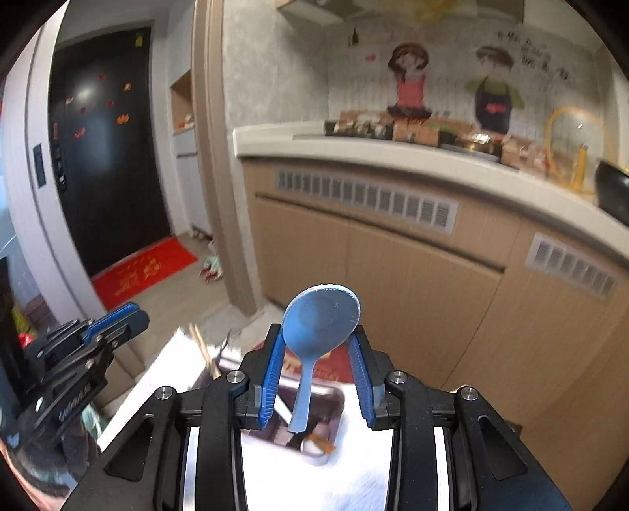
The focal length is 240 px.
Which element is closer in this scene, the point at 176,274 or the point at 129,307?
the point at 129,307

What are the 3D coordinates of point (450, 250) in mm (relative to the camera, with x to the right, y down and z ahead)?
(328, -15, 520)

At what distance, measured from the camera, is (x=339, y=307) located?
109 mm

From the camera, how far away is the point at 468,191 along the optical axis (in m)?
0.43

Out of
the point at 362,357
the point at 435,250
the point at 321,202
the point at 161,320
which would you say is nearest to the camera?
the point at 362,357

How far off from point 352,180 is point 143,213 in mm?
2062

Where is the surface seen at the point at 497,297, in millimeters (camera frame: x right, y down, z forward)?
(445, 96, 463)

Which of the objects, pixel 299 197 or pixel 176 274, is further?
pixel 176 274

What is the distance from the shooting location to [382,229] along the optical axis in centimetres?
63.3

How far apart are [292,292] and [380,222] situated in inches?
22.33

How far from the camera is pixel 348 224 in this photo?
693 mm

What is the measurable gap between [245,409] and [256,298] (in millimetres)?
1204

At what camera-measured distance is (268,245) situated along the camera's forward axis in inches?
40.16

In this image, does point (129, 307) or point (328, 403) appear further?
point (328, 403)

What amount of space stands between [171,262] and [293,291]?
1.26m

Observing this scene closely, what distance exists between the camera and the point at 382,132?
2.556 ft

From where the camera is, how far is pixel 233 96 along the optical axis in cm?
75.1

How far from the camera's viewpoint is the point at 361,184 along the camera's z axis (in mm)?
610

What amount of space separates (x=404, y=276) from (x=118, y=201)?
225.3 centimetres

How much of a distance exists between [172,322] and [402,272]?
1213 mm

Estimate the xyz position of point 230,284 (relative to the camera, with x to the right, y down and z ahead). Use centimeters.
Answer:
(-41.8, 14.3, 115.4)

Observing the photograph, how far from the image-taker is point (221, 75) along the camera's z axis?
0.67 m

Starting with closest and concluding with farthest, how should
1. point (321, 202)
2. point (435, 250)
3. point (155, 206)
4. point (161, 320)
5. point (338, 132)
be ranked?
1. point (435, 250)
2. point (321, 202)
3. point (338, 132)
4. point (161, 320)
5. point (155, 206)
